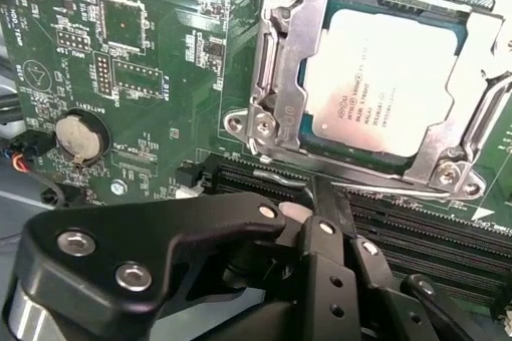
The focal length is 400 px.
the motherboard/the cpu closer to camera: cpu
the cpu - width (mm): 47
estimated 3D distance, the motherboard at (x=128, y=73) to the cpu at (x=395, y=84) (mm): 102
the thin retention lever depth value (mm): 161
